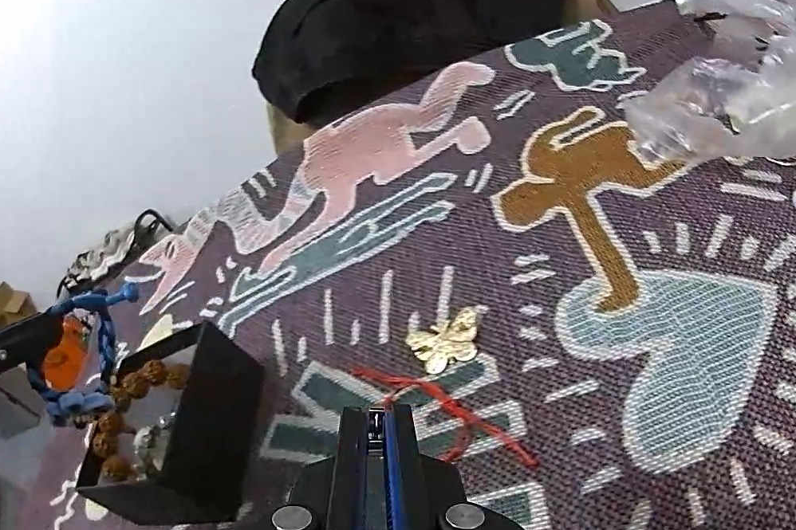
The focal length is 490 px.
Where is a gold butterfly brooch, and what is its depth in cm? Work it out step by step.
Position in the image: (439, 347)
Endpoints: (416, 356), (477, 330)
Size in the image = √((477 - 416)² + (356 - 330)²) = 66 px
Physical size ≈ 3.6 cm
Distance from the camera = focal length × physical size / size in the image = 490 × 3.6 / 66 = 26.7 cm
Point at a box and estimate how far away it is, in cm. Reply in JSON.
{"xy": [200, 477], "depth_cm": 25.0}
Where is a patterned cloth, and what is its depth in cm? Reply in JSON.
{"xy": [714, 401], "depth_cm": 16.4}
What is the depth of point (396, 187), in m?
0.407
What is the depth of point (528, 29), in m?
0.499
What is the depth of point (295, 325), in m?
0.353
